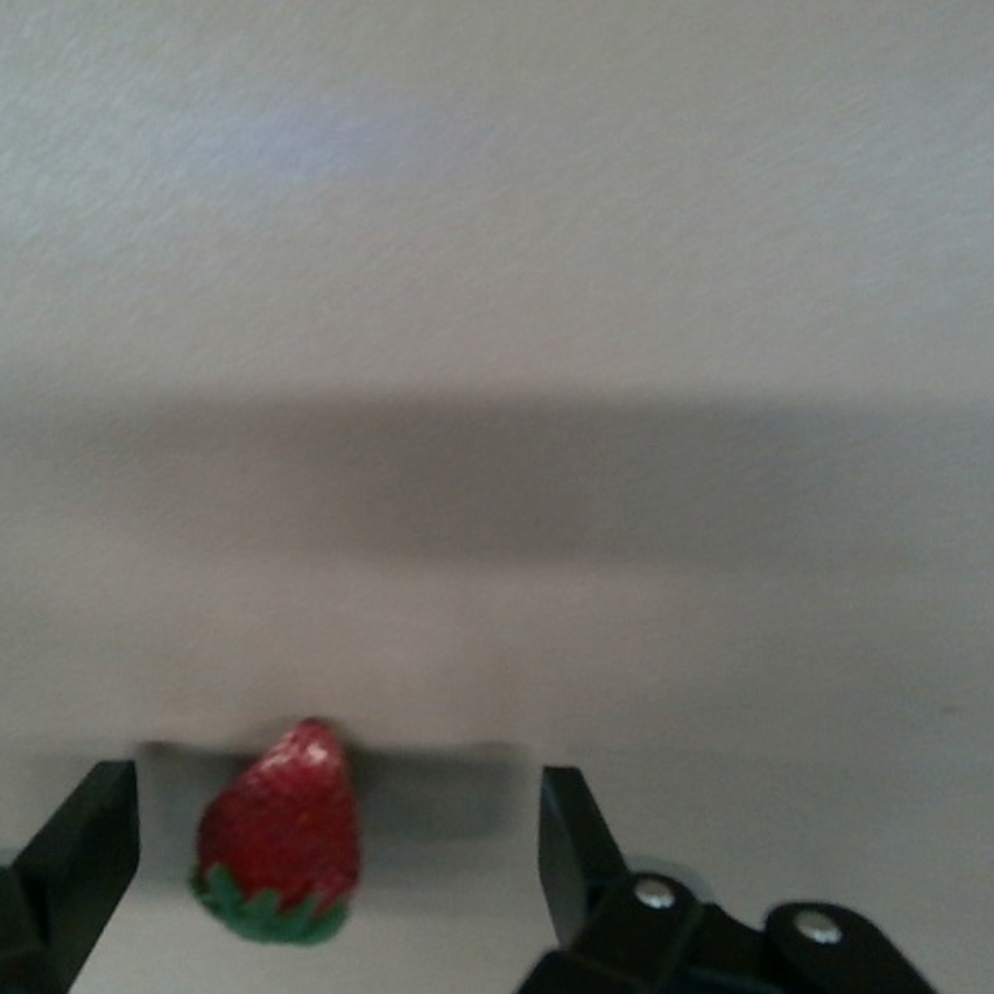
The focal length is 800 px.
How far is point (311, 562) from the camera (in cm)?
14.9
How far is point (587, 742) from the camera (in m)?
0.16
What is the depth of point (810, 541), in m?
0.15
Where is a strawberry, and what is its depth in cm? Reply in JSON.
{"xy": [276, 839], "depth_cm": 13.9}
